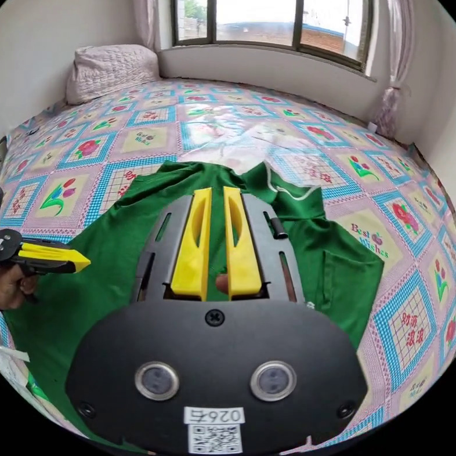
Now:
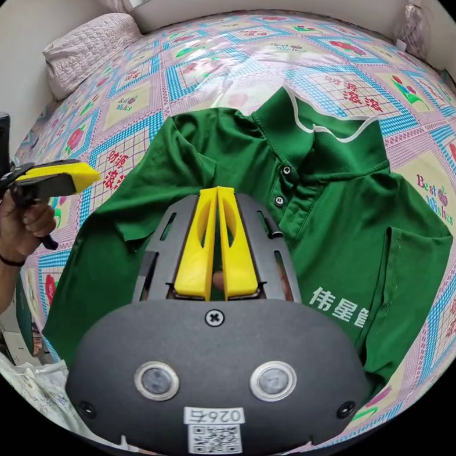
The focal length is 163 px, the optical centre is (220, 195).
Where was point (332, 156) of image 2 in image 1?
[287, 206]
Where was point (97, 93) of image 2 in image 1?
[114, 116]
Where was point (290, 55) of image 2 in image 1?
[274, 137]
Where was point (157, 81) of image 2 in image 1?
[173, 130]
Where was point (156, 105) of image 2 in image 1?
[172, 149]
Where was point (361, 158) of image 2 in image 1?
[307, 209]
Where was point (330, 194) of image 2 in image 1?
[284, 227]
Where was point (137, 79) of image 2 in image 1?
[155, 121]
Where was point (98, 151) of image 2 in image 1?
[114, 167]
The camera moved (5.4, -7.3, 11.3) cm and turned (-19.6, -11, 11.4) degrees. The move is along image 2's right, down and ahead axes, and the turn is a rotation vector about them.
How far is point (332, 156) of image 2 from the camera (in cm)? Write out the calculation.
Match in image 1: (287, 206)
Lens distortion: too large to triangulate
Estimated depth ~ 18.8 cm
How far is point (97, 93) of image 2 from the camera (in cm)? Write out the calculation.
Match in image 1: (114, 116)
Lens distortion: too large to triangulate
Estimated depth ~ 62.6 cm
